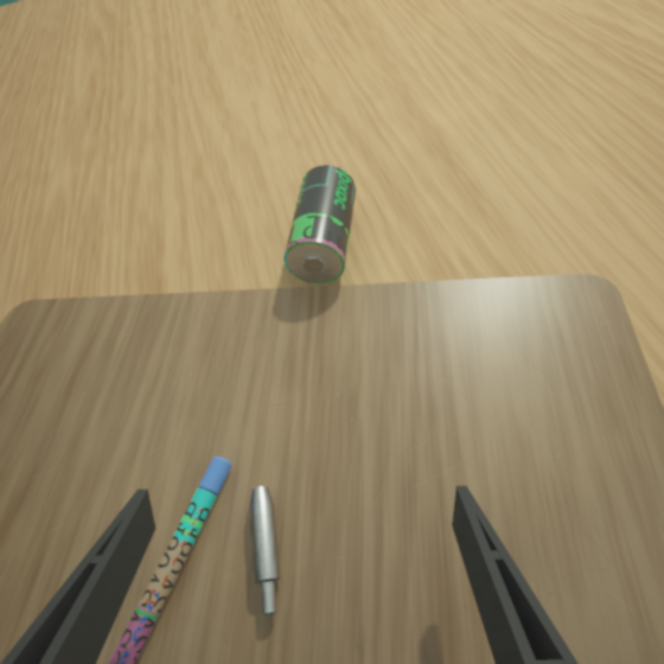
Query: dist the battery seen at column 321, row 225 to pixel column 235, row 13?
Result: 39.2 centimeters.
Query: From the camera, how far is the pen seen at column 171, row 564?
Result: 17.1 centimeters.
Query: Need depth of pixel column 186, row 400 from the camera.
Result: 22.0 centimeters.
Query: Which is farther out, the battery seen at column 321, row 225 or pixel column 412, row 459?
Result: The battery seen at column 321, row 225.
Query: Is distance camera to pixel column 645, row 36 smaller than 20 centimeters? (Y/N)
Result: N.
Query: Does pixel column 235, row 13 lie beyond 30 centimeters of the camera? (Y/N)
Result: Y.
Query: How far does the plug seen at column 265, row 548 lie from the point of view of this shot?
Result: 16.7 centimeters.
